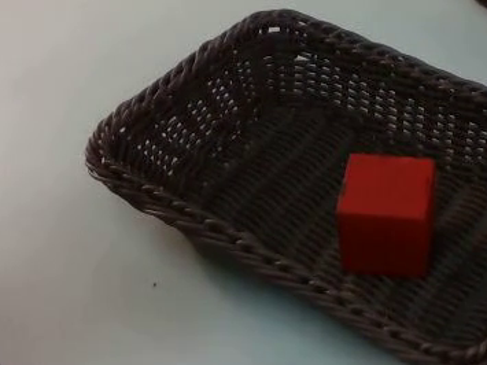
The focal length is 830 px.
**How wide should I open the fingers to get around the red cube?
1) 51 millimeters
2) 34 millimeters
3) 22 millimeters
4) 79 millimeters**
1

**Quick one: depth of the red cube?
1) 662 millimeters
2) 458 millimeters
3) 317 millimeters**
2

